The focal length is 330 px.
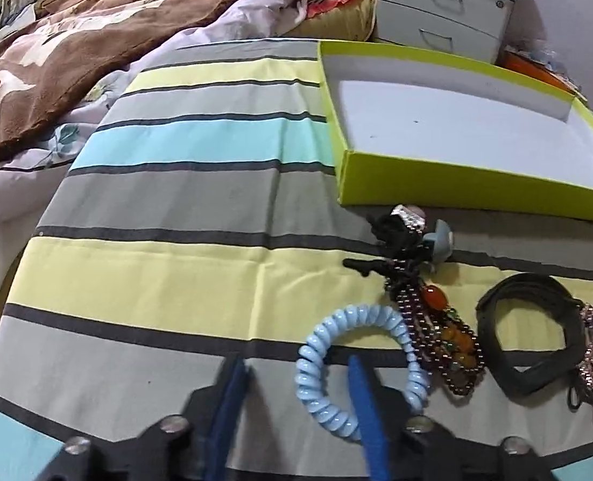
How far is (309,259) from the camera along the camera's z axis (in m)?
0.148

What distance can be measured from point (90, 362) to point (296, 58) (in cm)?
28.5

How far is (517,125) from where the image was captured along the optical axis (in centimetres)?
22.8

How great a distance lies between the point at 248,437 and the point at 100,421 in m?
0.064

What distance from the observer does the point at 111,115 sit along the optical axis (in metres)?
0.230

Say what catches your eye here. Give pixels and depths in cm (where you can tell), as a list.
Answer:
- black band [532,337]
- empty lime-green box [473,186]: 15.1 cm
- dark bead bracelet [446,337]
- brown blanket [32,84]
- light blue coil bracelet [360,364]

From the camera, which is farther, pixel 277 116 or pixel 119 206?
pixel 277 116

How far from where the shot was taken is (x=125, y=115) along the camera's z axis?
8.94 inches

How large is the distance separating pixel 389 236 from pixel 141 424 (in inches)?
5.15

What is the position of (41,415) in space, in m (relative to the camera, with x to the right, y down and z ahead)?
(-0.118, 0.076, 0.101)

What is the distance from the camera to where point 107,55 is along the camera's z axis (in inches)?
16.61

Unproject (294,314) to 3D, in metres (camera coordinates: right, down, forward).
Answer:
(-0.001, 0.030, 0.133)

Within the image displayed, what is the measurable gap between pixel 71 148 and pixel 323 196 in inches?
14.09

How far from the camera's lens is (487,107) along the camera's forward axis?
23.8 centimetres

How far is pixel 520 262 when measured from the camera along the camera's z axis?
15.0 centimetres

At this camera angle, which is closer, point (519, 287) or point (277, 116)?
point (519, 287)

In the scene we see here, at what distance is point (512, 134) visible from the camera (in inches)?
8.60

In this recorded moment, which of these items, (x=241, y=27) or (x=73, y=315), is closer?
(x=73, y=315)
